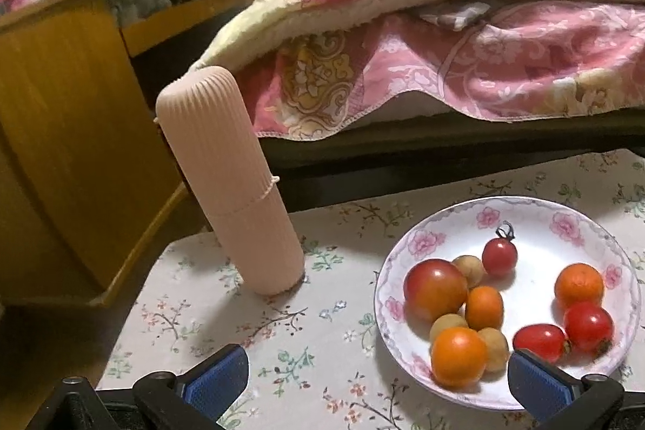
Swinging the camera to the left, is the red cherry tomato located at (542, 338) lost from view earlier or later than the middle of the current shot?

Earlier.

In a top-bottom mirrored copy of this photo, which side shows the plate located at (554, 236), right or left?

Right.

